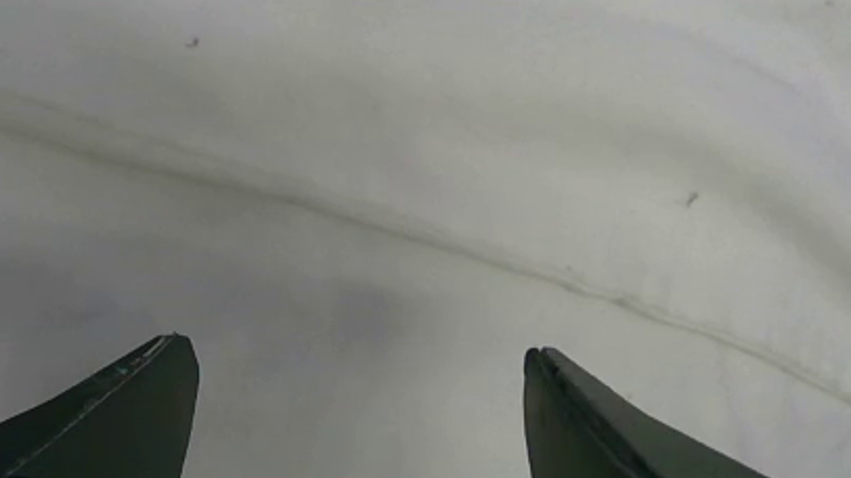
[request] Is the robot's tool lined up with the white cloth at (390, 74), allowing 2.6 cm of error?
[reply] Yep.
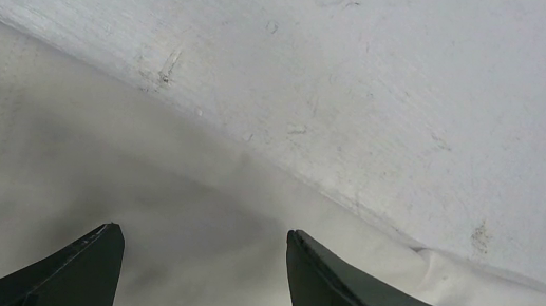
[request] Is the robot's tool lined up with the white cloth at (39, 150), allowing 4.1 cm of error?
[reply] Nope.
